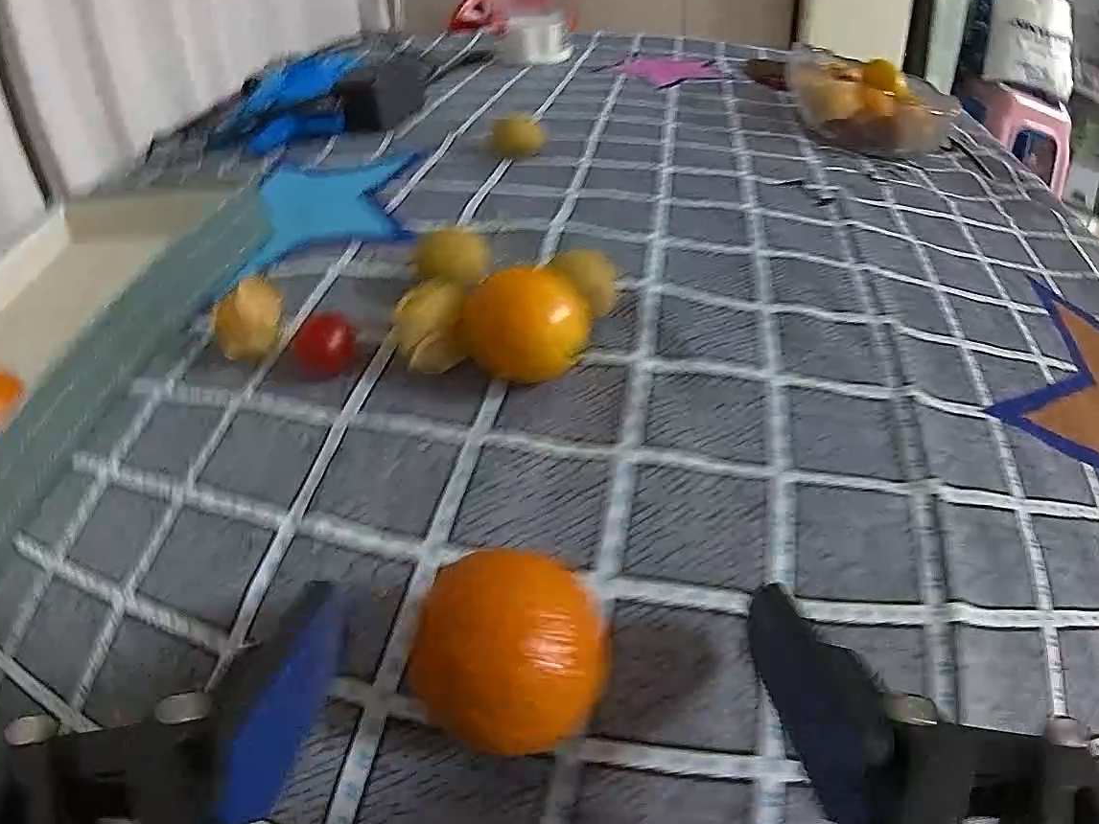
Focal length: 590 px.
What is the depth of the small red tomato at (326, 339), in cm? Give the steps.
Actual span: about 2.1 cm
Edges: (310, 373), (339, 315)
Apparent span = sqrt((339 - 310)^2 + (373 - 315)^2) = 65 px
Depth = focal length * actual span / apparent span = 590 * 2.1 / 65 = 19.1 cm
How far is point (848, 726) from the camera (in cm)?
6.5
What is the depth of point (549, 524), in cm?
14.7
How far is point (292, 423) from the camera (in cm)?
17.5
